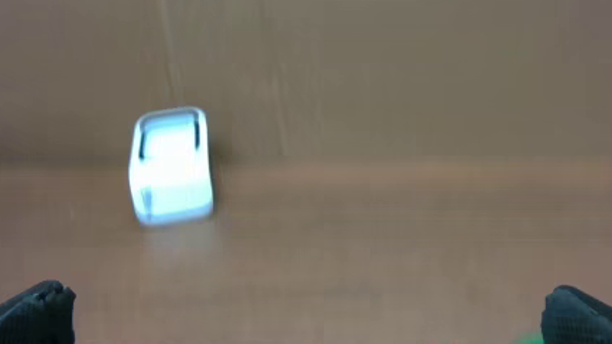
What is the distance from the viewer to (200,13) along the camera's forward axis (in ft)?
1.97

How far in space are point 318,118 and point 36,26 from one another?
16.72 inches

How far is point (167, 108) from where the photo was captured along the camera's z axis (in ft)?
2.21

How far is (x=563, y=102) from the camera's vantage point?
0.56 metres

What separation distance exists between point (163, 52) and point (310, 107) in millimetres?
216

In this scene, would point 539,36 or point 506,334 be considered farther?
point 539,36

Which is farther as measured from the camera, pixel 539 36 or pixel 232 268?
pixel 539 36

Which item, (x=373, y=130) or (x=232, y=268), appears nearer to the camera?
(x=232, y=268)

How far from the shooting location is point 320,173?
0.61 metres

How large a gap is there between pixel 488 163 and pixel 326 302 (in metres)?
0.31

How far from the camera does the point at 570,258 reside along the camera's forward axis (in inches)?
15.86

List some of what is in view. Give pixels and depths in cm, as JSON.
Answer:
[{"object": "brown cardboard wall", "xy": [439, 9], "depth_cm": 54.0}]

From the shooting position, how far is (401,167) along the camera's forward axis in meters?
0.60

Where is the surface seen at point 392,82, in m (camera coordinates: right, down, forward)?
(0.112, -0.115, 0.591)

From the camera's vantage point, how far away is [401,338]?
0.35 metres

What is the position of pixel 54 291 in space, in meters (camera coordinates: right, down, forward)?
(-0.048, 0.023, 0.092)

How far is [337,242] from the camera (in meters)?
0.47

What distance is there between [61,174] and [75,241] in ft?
0.72
